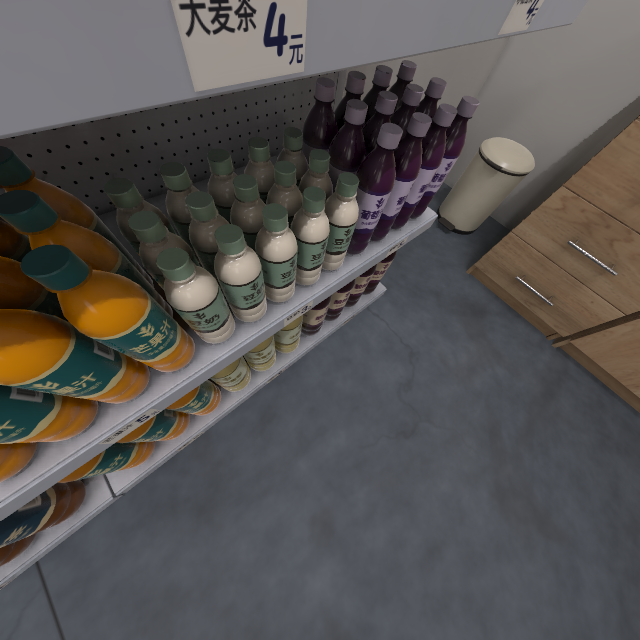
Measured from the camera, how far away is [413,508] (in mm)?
727

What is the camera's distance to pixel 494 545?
2.337ft

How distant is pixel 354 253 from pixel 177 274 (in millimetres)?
353

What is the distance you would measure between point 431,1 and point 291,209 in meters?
0.24

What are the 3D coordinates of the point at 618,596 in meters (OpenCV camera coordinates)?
(0.891, 0.826, 0.697)

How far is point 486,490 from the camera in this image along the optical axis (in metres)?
0.78

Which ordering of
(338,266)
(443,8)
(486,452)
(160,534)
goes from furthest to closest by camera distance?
(486,452)
(160,534)
(338,266)
(443,8)

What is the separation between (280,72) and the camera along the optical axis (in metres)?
0.14

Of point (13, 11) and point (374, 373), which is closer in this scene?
point (13, 11)

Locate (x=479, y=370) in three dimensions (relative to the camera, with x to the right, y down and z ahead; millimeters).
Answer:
(658, 208, 964)

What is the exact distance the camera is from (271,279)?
1.192 feet

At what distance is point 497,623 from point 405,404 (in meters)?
0.59

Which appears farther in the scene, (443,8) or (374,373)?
(374,373)

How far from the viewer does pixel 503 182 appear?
104.8 cm

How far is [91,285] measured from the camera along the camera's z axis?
196mm

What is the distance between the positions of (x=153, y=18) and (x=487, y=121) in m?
1.72

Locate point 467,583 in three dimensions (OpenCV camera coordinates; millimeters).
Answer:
(420, 751, 666)

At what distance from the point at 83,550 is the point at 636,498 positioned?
5.701 feet

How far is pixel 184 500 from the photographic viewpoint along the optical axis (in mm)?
664

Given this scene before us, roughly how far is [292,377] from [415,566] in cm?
64.6

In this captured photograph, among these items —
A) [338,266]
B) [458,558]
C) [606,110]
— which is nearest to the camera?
[338,266]

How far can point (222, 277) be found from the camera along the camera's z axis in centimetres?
29.6

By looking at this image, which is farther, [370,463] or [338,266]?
[370,463]
